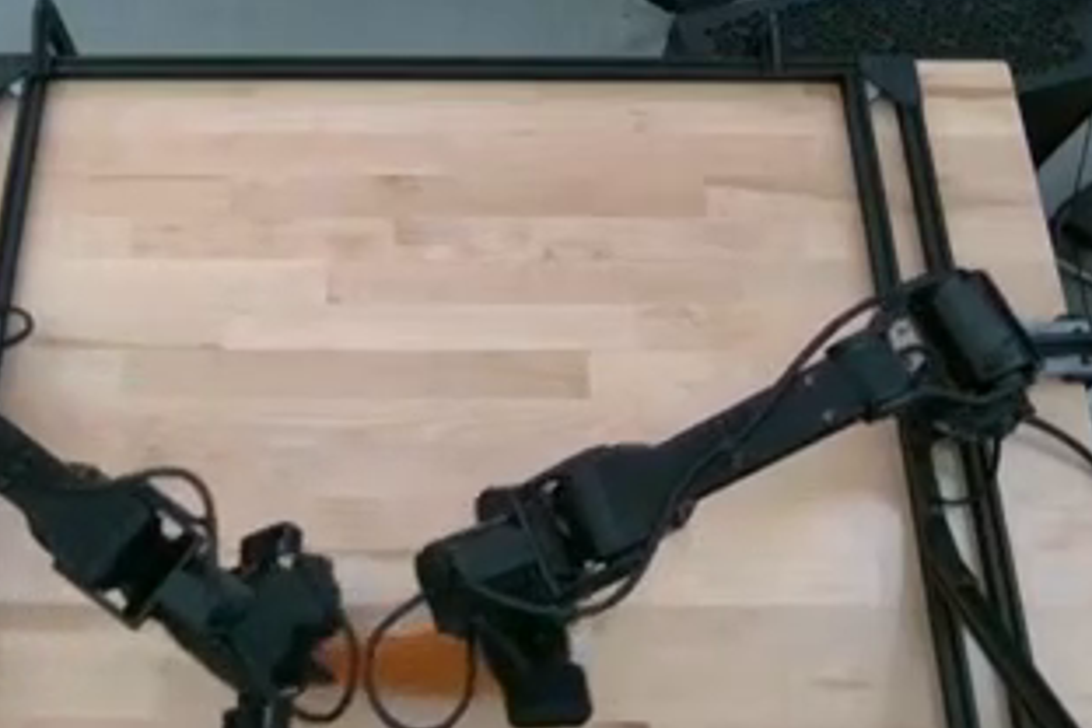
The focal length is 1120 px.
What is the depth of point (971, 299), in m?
0.678
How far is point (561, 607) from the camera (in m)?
0.798
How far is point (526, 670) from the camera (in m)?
0.796
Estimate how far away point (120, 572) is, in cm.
74.0
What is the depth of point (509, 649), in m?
0.838
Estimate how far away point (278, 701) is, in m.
0.798
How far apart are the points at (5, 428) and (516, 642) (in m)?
0.397
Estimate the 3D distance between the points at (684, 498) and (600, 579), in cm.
7.8
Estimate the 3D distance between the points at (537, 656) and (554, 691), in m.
0.029
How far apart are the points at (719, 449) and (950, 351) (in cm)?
15.3
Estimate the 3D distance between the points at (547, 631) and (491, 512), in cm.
10.1
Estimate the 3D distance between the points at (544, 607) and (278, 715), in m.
0.204
